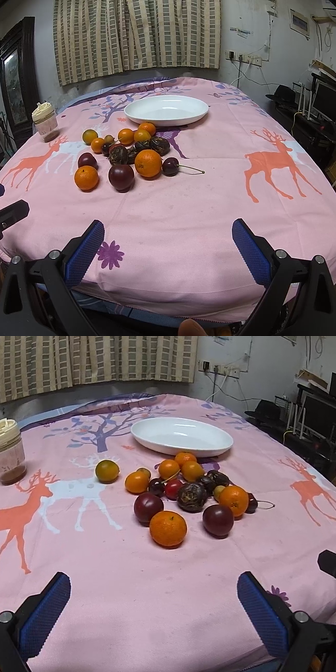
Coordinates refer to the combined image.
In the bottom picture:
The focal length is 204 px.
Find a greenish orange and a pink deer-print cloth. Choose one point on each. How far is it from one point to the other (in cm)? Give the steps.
Greenish orange: pixel (107, 471), depth ≈ 33.0 cm
Pink deer-print cloth: pixel (123, 598), depth ≈ 18.6 cm
Offset in the image plane ≈ 16.3 cm
Depth offset = 33.0 − 18.6 = 14.4 cm
Total distance = √(offset in the image plane² + depth offset²) = √(16.3² + 14.4²) = 21.7 cm
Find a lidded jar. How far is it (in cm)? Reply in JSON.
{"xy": [4, 450], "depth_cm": 29.0}
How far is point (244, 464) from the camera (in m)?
0.423
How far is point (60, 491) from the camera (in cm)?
31.9
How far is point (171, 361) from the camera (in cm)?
94.7
